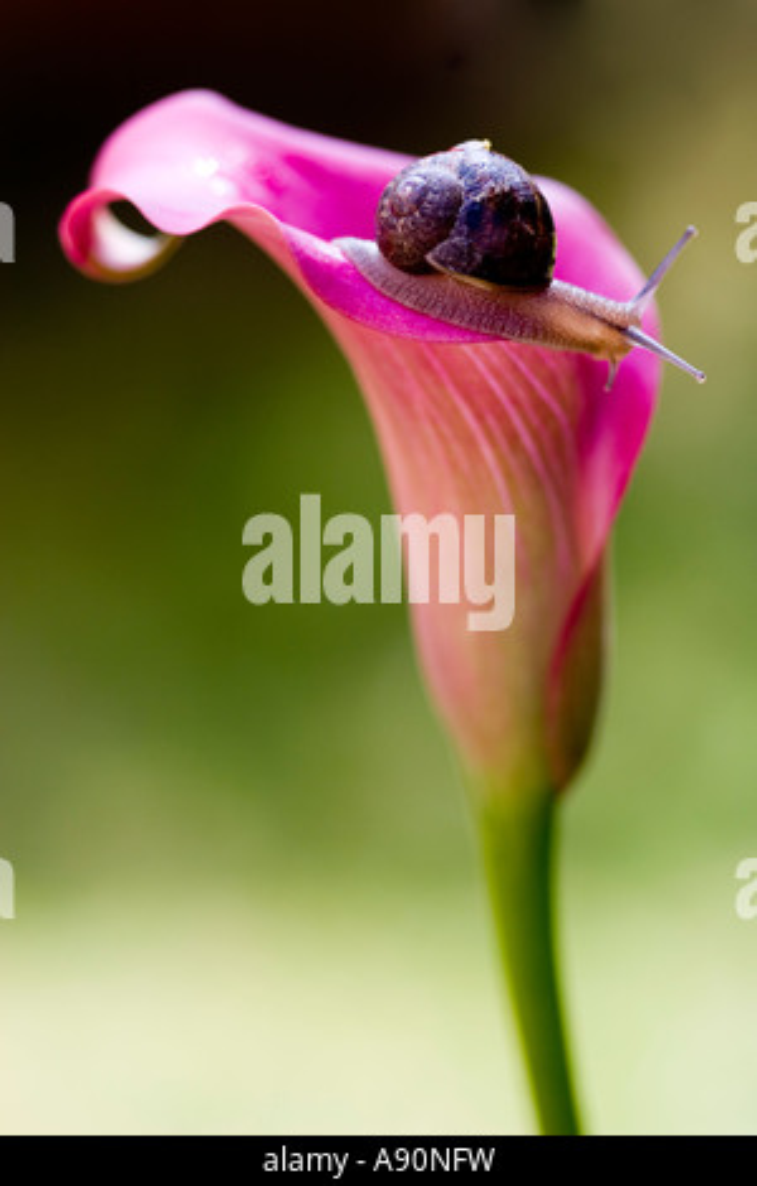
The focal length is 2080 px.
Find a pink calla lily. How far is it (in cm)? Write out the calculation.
Location: (440, 463)
Edges: (220, 99), (576, 1129)
Size in the image = sqrt((576 - 220)**2 + (1129 - 99)**2) = 1090 px
Physical size ~ 15.2 cm
Depth = focal length * physical size / size in the image = 2080 * 15.2 / 1090 = 29.0 cm
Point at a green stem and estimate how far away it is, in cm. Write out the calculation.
Location: (531, 945)
Edges: (510, 796), (556, 1134)
Size in the image = sqrt((556 - 510)**2 + (1134 - 796)**2) = 341 px
Physical size ~ 4.9 cm
Depth = focal length * physical size / size in the image = 2080 * 4.9 / 341 = 29.9 cm
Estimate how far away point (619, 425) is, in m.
0.286
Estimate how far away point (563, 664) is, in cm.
29.5
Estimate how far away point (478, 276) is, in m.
0.272
